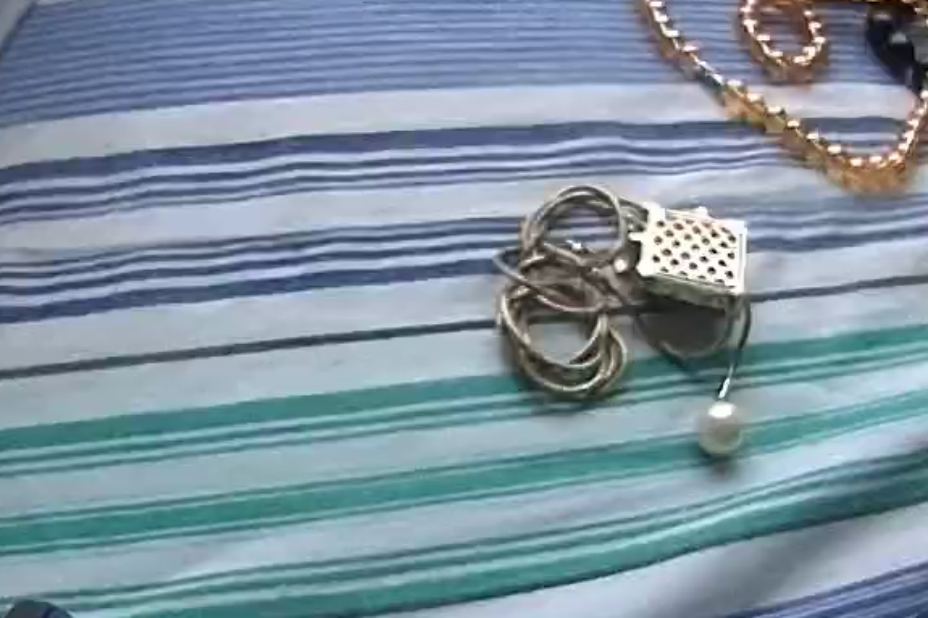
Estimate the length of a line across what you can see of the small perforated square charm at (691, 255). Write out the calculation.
Real span ≈ 2.6 cm
Endpoints: (638, 249), (745, 262)
Apparent span = √((745 − 638)² + (262 − 249)²) = 108 px
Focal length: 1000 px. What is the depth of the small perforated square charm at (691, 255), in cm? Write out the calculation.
Depth = focal length × real span ÷ apparent span = 1000 × 2.6 ÷ 108 = 24.1 cm
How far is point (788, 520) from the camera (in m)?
0.204
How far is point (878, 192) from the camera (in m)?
0.270
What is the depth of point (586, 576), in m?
0.196
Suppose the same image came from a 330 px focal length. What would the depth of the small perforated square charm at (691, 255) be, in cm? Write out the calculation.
Depth = focal length × real span ÷ apparent span = 330 × 2.6 ÷ 108 = 7.9 cm
